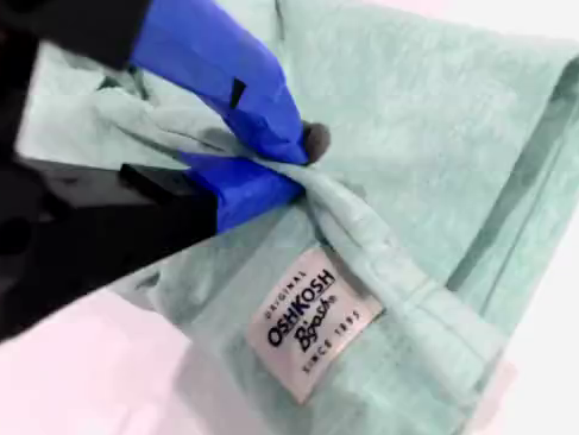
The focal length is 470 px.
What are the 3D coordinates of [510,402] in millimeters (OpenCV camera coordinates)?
(37, 31, 76)

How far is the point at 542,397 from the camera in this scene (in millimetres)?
73

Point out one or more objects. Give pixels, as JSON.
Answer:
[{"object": "white label", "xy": [312, 322]}]

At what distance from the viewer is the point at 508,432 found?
7.5 cm

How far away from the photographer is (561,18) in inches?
3.09

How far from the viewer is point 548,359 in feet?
0.241

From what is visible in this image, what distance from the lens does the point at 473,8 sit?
0.090 metres

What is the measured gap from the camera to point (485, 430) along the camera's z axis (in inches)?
3.05

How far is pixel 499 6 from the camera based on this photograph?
8.6cm

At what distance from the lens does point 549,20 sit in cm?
8.0
